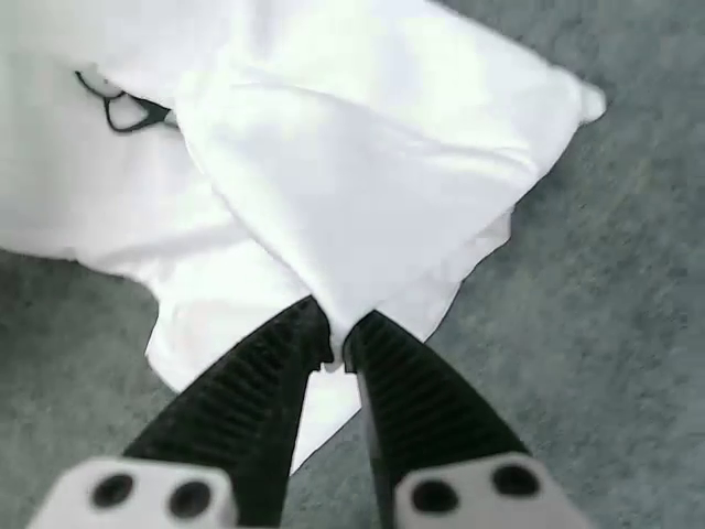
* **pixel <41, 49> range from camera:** 9in
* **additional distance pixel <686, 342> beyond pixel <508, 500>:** 9in
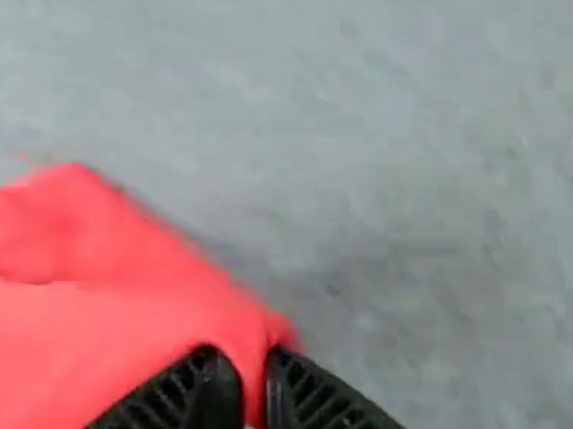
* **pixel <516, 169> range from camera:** 14in
